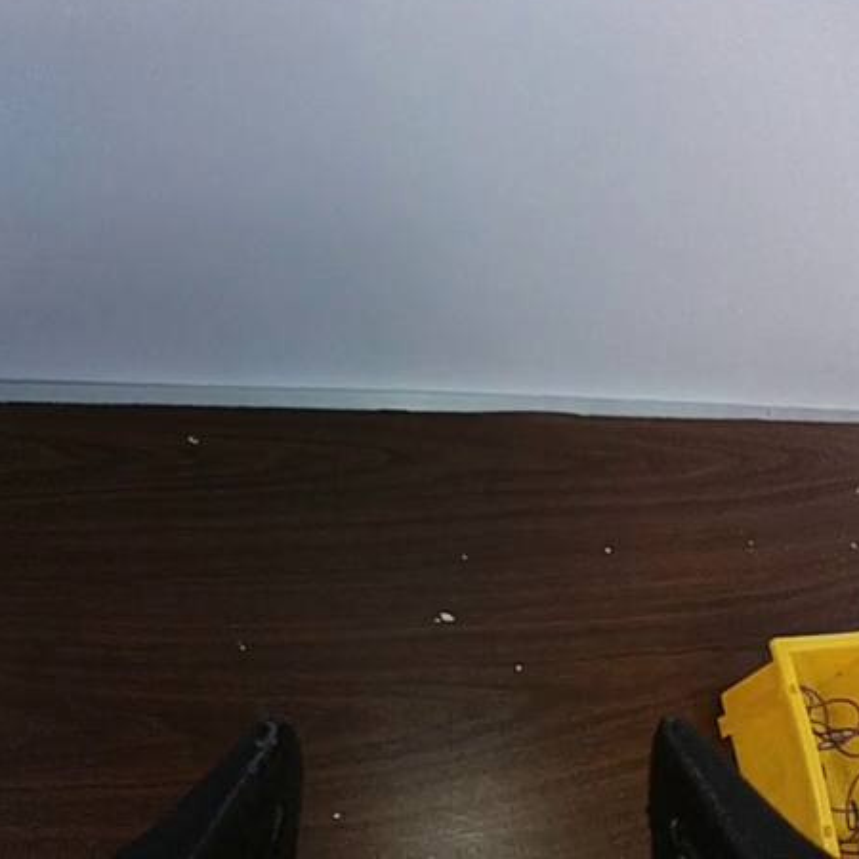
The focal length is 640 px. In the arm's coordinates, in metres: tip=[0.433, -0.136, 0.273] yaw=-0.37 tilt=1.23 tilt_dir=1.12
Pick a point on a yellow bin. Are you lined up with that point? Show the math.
Yellow bin: at (798, 777)
Spot straight below the gripper: below the picture
Gap right in the picture ≈ 0.246 m
Gap up in the picture ≈ 0.043 m
Picture right, in the arm's axes = (cos(yaw), sin(yaw)) = (cos(-0.37), sin(-0.37)) = (0.932, -0.362)
Picture up, in the arm's axes = (-sin(yaw), cos(yaw)) = (0.362, 0.932)
Move = gap right * picture right + gap up * picture up = 0.246 * (0.932, -0.362) + 0.043 * (0.362, 0.932) = (0.245, -0.049) m
Goal = tip + move = (0.433, -0.136) + (0.245, -0.049) = (0.678, -0.185) m
Length of the move = sqrt(0.245^2 + (-0.049)^2) = 0.250 m
Lined up (within 0.02 m)? 0.250 >= 0.02, so no
